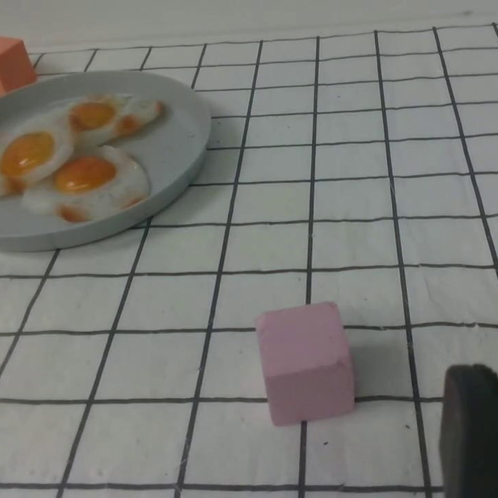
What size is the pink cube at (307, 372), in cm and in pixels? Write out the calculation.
Real span: about 4.6 cm
Edge pixels: (296, 307), (316, 418)
Span in pixels = sqrt((316 - 296)^2 + (418 - 307)^2) = 113 px
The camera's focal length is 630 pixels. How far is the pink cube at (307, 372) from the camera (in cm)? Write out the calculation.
Distance = focal length * real span / span in pixels = 630 * 4.6 / 113 = 25.6 cm
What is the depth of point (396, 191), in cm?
36.7
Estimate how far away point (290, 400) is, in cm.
24.9
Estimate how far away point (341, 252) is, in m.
0.334
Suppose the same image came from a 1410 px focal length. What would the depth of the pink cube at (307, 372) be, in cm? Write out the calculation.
Distance = focal length * real span / span in pixels = 1410 * 4.6 / 113 = 57.4 cm
